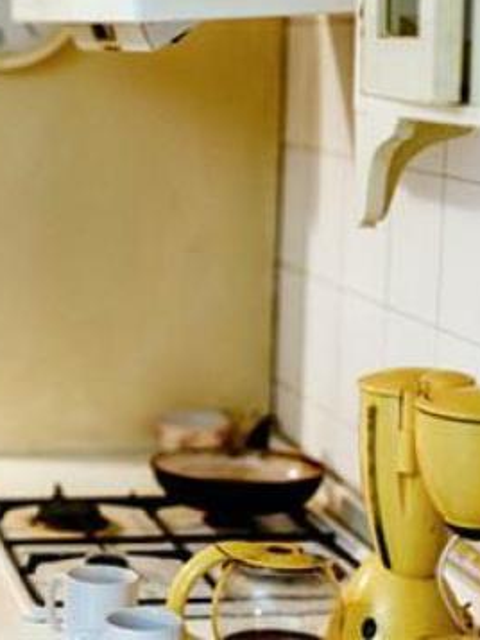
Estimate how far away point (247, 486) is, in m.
2.408
